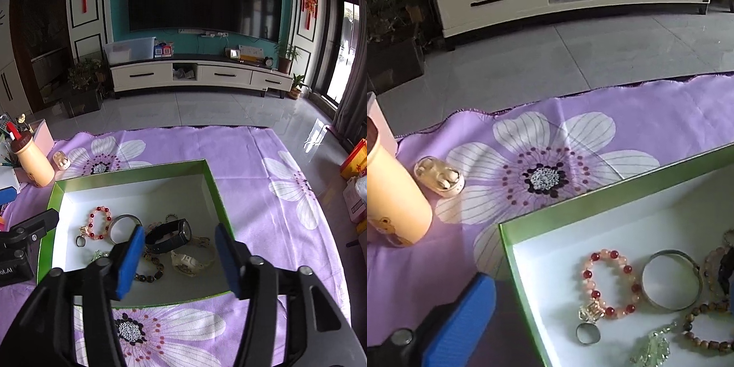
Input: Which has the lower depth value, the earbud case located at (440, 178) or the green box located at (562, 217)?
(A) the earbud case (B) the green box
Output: B
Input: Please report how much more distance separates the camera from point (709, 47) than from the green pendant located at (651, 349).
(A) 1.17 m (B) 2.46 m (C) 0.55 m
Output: A
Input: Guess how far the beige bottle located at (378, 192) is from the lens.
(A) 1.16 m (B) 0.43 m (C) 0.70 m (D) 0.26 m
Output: D
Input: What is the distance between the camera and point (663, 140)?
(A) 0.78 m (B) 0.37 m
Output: B
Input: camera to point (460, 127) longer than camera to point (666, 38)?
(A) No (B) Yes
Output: A
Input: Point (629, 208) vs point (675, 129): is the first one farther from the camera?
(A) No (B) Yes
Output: A
